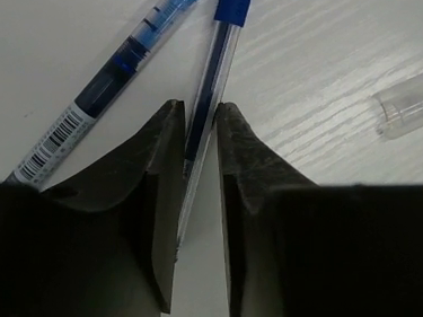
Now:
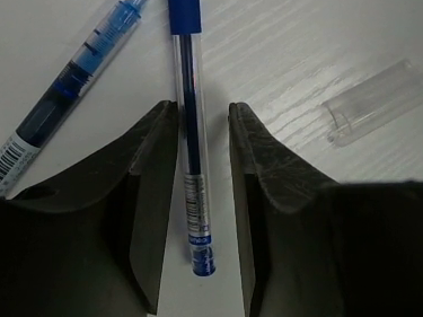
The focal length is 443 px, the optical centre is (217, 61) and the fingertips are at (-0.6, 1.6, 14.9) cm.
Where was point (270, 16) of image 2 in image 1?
[326, 3]
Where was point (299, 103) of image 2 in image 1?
[350, 92]
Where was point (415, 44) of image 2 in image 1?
out of view
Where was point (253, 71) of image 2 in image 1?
[306, 57]
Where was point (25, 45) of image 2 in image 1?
[87, 19]
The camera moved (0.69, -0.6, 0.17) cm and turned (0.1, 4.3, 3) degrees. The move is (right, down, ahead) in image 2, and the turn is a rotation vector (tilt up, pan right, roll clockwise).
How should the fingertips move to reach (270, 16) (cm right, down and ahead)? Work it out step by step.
Same point in image 1: (326, 3)
Lens distortion: small
Without the rotation = (326, 3) rotated by (-0.1, -4.3, -3) degrees = (288, 0)
Disparity in x = 288 - 270 = 18 px
Pixels from centre = 288 - 217 = 71 px
Depth = (focal length * move right - pixels from centre * move ahead) / disparity = (443 * 0.69 - 71 * 0.17) / 18 = (305.67 - 12.07) / 18 = 293.6 / 18 = 16.3 cm
Right of the camera = (x - centre x) * depth / focal length = (270 - 217) * 16.3 / 443 = 2.0 cm
Down from the camera = (y - centre y) * depth / focal length = (16 - 61) * 16.3 / 443 = -1.7 cm
Offset = (right, down, depth) - fingertips = (2.0, -1.7, 16.3) - (-0.6, 1.6, 14.9) = (2.6, -3.3, 1.4) cm
If I closed now, would that point be between the fingertips? no
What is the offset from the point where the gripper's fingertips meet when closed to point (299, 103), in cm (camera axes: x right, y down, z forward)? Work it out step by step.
Same point in image 1: (350, 92)
Lens distortion: small
Without the rotation = (350, 92) rotated by (-0.1, -4.3, -3) degrees = (316, 86)
Disparity in x = 316 - 299 = 17 px
Pixels from centre = 316 - 217 = 99 px
Depth = (focal length * move right - pixels from centre * move ahead) / disparity = (443 * 0.69 - 99 * 0.17) / 17 = (305.67 - 16.83) / 17 = 288.84 / 17 = 17.0 cm
Right of the camera = (x - centre x) * depth / focal length = (299 - 217) * 17.0 / 443 = 3.1 cm
Down from the camera = (y - centre y) * depth / focal length = (103 - 61) * 17.0 / 443 = 1.6 cm
Offset = (right, down, depth) - fingertips = (3.1, 1.6, 17.0) - (-0.6, 1.6, 14.9) = (3.7, 0.0, 2.1) cm
If I closed now, would that point be between the fingertips? maybe
